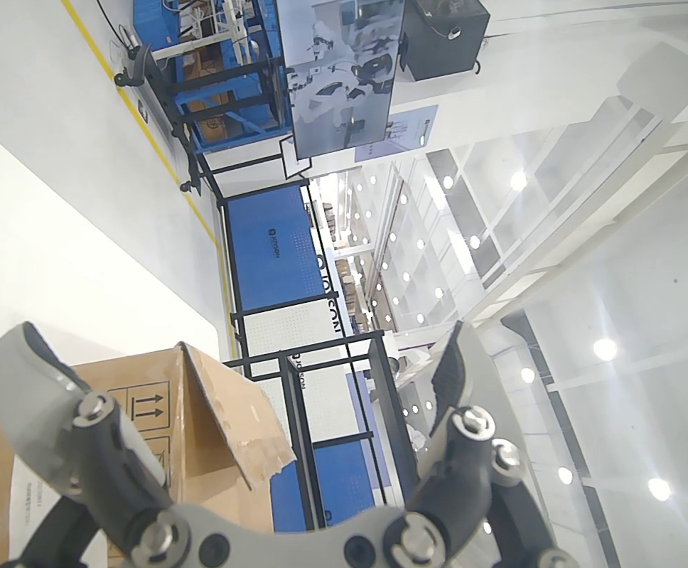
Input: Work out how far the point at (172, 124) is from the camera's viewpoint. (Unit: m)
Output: 2.455
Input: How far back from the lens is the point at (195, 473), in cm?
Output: 21.0
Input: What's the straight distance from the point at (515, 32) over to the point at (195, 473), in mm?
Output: 3486
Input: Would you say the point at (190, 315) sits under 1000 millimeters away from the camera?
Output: yep
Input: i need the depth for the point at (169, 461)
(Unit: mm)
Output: 197
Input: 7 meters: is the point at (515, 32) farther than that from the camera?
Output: nope
